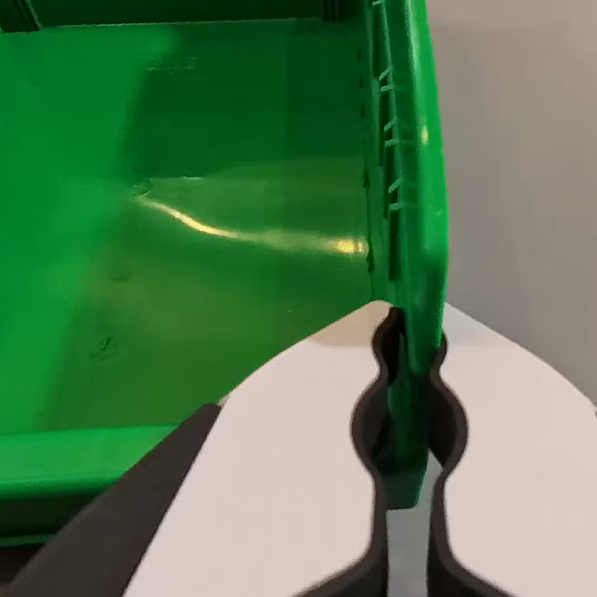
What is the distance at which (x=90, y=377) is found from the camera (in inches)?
8.70

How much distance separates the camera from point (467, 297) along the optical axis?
0.22 metres

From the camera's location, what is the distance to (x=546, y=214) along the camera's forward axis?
0.24 metres

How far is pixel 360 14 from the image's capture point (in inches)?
12.75

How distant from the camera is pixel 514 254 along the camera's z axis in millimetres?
229

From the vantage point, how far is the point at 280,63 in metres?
0.32

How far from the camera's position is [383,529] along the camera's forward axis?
0.07 metres
